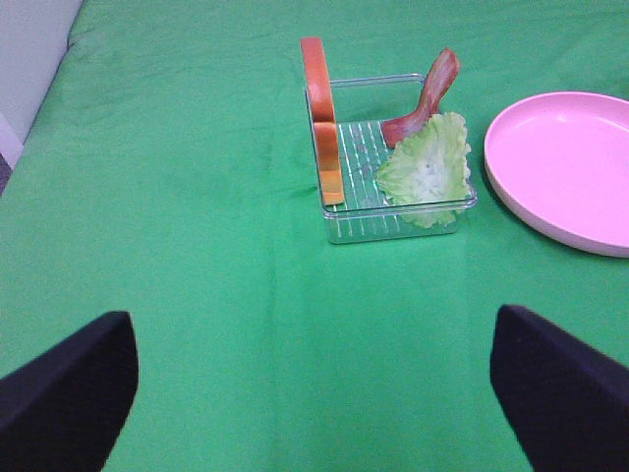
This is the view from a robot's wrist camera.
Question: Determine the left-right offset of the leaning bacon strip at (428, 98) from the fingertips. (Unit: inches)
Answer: Right: 5 in

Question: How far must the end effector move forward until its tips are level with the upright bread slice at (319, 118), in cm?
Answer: ~30 cm

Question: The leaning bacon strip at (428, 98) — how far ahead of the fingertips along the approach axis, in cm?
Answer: ~41 cm

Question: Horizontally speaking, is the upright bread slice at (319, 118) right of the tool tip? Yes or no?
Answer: Yes

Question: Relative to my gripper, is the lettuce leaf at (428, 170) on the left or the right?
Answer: Right

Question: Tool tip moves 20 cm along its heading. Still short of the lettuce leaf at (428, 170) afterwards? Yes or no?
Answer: Yes

